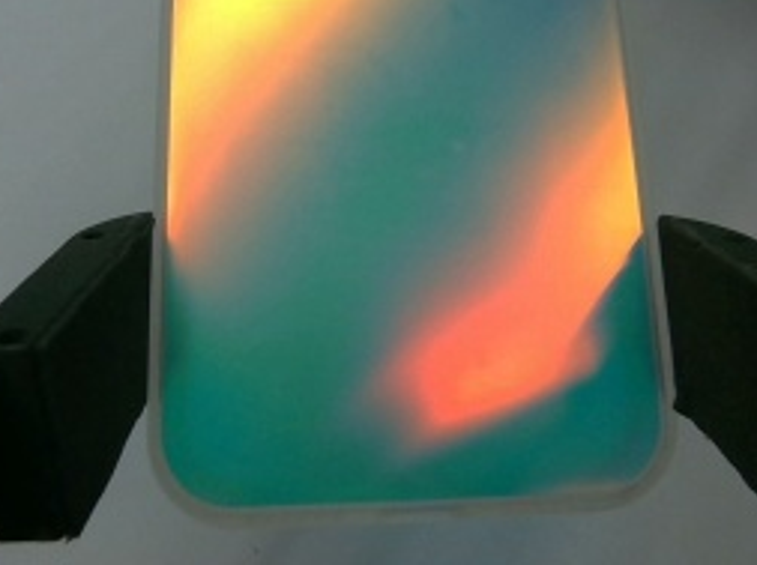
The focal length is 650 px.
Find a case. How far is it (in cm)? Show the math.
Location: (405, 174)
Edge pixels: (166, 179), (635, 179)
Size in pixels = 635 - 166 = 469 px
Actual size ≈ 6.7 cm
Distance from the camera = focal length * actual size / size in pixels = 650 * 6.7 / 469 = 9.3 cm
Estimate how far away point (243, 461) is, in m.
0.085
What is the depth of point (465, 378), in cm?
8.7
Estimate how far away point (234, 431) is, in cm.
8.6
